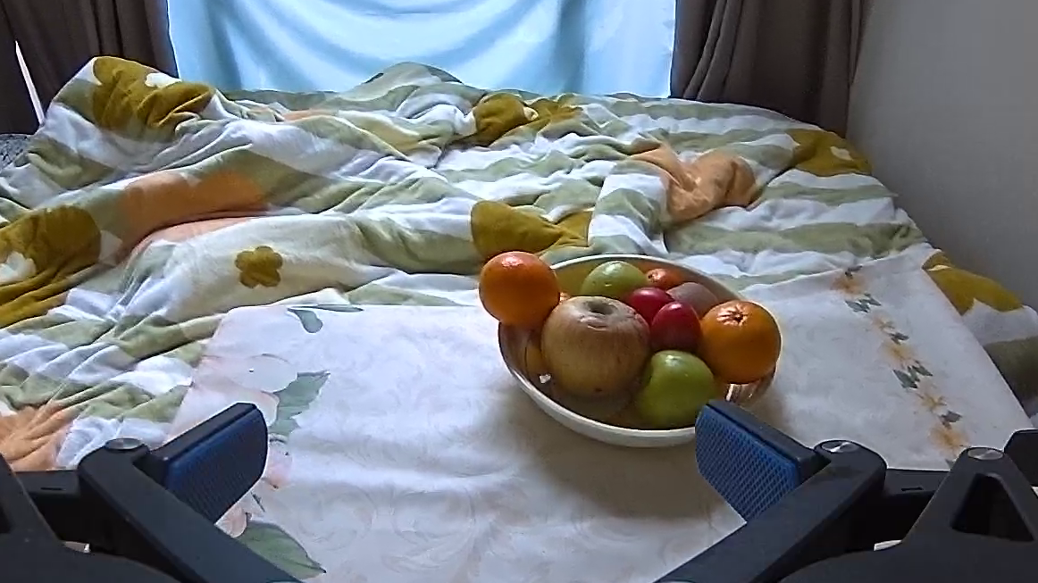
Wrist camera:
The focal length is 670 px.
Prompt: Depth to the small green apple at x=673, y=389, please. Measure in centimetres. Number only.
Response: 38.4

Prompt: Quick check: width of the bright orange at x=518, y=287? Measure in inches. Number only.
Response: 2.1

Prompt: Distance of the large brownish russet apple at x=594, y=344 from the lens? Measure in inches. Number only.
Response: 15.6

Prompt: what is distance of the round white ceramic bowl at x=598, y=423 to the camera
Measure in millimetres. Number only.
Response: 377

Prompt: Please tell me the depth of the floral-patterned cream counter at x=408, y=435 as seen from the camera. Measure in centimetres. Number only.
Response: 41.4

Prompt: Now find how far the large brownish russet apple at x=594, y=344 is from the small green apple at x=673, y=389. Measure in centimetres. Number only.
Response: 5.6

